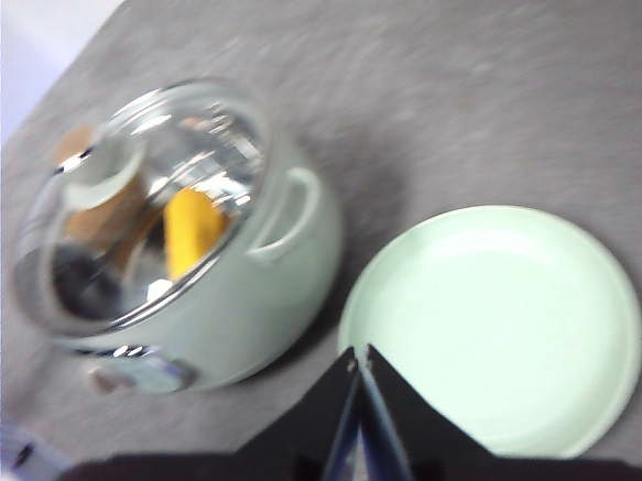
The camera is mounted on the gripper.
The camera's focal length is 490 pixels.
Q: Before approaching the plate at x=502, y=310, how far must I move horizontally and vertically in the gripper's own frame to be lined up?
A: Right: 0.104 metres, then down: 0.091 metres
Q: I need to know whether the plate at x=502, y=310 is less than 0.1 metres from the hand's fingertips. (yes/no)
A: No
